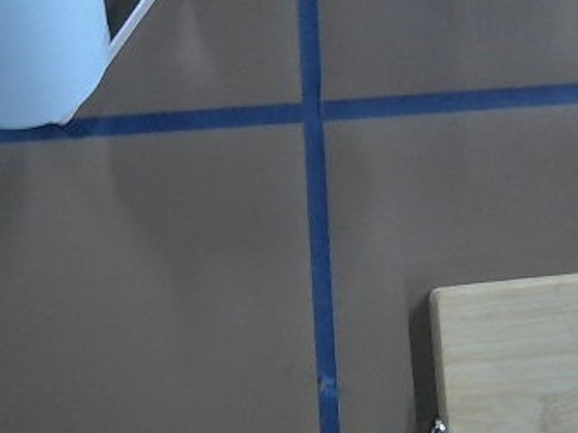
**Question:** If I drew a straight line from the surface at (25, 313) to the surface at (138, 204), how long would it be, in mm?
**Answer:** 79

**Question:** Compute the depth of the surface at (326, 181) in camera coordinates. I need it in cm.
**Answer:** 39.7

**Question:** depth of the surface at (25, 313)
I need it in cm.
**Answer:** 39.5

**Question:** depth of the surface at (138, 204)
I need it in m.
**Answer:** 0.396

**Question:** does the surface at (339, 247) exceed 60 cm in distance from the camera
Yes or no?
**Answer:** no

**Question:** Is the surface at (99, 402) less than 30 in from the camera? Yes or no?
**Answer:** yes

